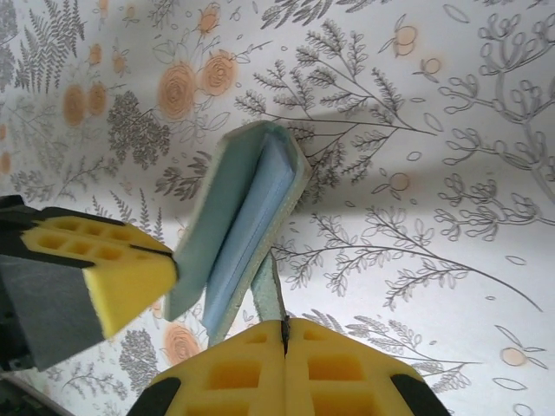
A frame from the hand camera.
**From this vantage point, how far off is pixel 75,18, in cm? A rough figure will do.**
About 32 centimetres.

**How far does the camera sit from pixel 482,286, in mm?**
149 millimetres from the camera.

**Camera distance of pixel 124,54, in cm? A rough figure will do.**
That's 28 centimetres.

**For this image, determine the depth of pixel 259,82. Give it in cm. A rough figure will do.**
Estimated at 21 centimetres.

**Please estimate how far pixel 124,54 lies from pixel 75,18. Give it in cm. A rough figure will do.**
It's about 9 centimetres.

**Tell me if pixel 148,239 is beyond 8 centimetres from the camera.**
Yes

